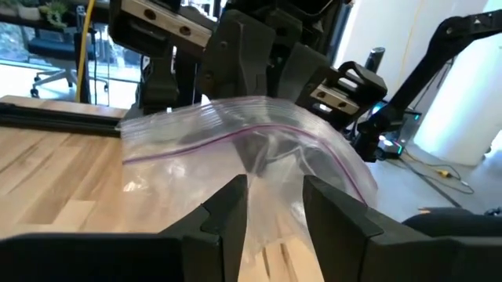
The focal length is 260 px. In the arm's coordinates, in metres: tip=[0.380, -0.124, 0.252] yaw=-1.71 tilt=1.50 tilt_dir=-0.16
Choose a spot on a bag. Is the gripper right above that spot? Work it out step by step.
Bag: pixel (253, 136)
Where the gripper would land: below the image
Offset right in the image ~ -0.013 m
Offset up in the image ~ 0.020 m
Image right, in the arm's axes = (cos(yaw), sin(yaw)) = (cos(-1.71), sin(-1.71)) = (-0.139, -0.990)
Image up, in the arm's axes = (-sin(yaw), cos(yaw)) = (0.990, -0.139)
Move = offset right * image right + offset up * image up = -0.013 * (-0.139, -0.990) + 0.020 * (0.990, -0.139) = (0.022, 0.010) m
Target = tip + move = (0.380, -0.124) + (0.022, 0.010) = (0.402, -0.114) m
Length of the move = sqrt(0.022**2 + 0.010**2) = 0.024 m
Lined up (within 0.02 m)? 0.024 >= 0.02, so no
